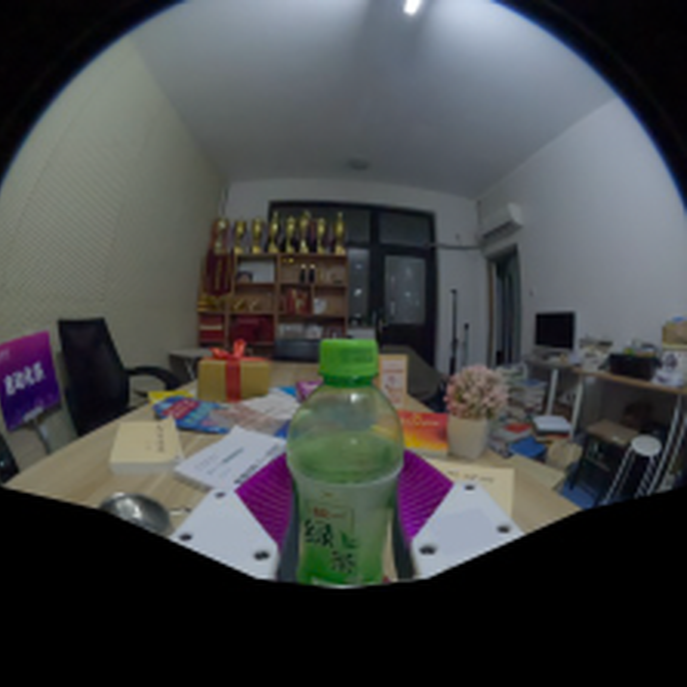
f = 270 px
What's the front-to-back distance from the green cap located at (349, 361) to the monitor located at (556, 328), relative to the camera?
Looks like 1.74 m.
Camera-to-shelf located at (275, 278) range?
Estimated at 2.96 m.
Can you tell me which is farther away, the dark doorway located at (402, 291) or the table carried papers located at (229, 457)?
The dark doorway, it's more distant.
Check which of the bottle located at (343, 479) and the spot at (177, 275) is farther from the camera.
The spot at (177, 275), by depth.
